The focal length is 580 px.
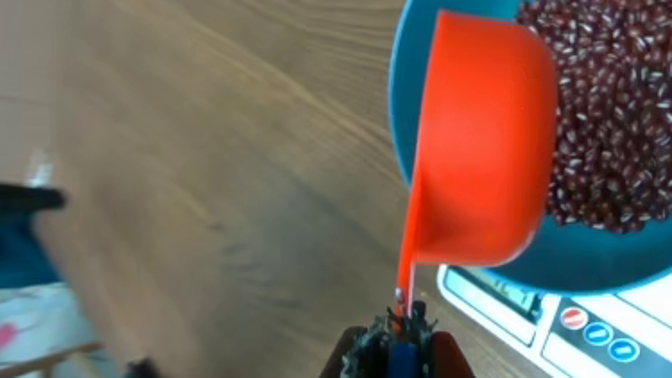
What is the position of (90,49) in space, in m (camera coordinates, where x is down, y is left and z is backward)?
(-0.189, 0.325, -0.817)

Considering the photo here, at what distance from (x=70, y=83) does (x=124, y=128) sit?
0.650 feet

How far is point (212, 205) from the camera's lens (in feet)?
1.922

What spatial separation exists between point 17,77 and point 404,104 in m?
0.773

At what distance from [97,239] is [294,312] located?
401mm

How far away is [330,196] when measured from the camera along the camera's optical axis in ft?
1.504

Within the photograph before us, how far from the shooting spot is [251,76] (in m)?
0.539

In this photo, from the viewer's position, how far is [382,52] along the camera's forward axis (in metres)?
0.417

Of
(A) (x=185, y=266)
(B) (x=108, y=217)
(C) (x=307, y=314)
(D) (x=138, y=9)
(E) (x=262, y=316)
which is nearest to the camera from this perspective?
(C) (x=307, y=314)

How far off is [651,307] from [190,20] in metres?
0.523

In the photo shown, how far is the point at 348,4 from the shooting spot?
44.3 cm

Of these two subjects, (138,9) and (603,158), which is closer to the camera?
(603,158)

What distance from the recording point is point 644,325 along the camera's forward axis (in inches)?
10.29

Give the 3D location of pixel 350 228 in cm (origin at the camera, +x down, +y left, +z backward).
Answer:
(2.9, -1.2, -44.1)

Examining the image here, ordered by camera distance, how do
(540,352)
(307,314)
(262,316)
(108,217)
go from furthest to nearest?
(108,217), (262,316), (307,314), (540,352)

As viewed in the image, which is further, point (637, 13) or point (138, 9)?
point (138, 9)

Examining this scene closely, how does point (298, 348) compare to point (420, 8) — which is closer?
point (420, 8)

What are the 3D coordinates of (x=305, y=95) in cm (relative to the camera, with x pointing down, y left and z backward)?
(-7.7, 2.3, -48.1)

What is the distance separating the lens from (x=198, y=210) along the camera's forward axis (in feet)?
1.987

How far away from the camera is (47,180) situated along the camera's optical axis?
0.926 m

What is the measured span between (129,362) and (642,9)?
0.628 meters

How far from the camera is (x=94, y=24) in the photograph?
0.809 meters

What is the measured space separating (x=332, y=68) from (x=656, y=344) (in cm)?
30.1
